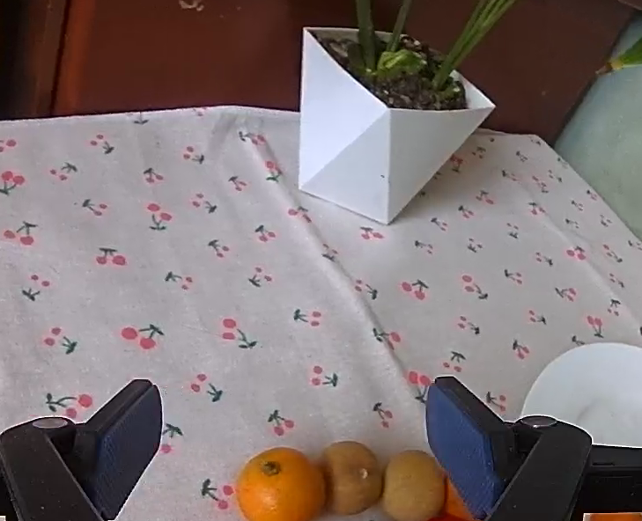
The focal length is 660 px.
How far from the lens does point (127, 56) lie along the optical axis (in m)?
0.330

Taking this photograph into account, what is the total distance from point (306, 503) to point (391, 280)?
0.508ft

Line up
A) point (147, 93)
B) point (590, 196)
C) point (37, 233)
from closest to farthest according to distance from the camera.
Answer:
point (37, 233)
point (147, 93)
point (590, 196)

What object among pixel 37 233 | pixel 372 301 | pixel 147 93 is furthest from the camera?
pixel 147 93

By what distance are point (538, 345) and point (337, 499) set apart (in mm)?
175

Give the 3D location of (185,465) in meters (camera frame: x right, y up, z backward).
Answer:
(-0.049, -0.075, -0.230)

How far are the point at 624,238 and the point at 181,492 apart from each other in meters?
0.395

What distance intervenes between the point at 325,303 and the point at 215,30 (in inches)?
6.30

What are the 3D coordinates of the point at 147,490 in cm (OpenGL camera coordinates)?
(-6.1, -8.2, -21.7)

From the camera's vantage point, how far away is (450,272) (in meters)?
0.371

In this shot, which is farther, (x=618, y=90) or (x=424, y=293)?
(x=618, y=90)

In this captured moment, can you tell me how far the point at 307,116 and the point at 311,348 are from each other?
13.8 centimetres

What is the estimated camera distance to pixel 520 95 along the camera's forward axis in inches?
19.80

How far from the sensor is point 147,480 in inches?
8.65

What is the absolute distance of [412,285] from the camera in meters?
0.350

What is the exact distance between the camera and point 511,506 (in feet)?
0.258

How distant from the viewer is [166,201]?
329 millimetres

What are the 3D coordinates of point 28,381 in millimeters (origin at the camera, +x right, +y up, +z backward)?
(-109, -46, -227)

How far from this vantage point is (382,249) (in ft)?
1.196

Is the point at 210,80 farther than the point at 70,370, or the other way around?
the point at 210,80

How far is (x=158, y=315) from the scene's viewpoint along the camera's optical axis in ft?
0.903

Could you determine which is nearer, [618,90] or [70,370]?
[70,370]

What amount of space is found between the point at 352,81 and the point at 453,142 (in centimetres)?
7.1
